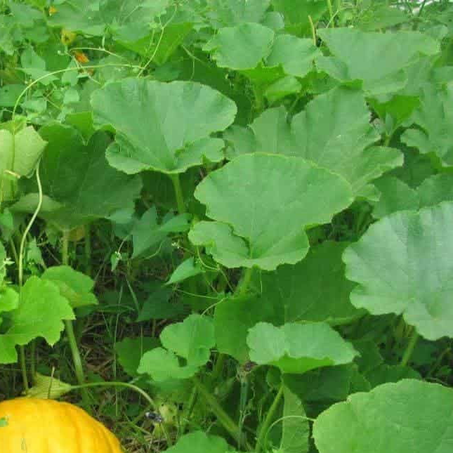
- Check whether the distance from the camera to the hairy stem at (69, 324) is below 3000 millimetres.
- Yes
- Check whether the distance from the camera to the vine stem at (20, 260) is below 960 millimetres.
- No
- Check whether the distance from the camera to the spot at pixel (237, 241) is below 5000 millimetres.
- Yes
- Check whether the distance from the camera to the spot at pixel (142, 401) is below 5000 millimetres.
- Yes
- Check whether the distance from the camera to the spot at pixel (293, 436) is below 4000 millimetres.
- Yes
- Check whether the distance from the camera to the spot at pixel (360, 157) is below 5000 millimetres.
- Yes
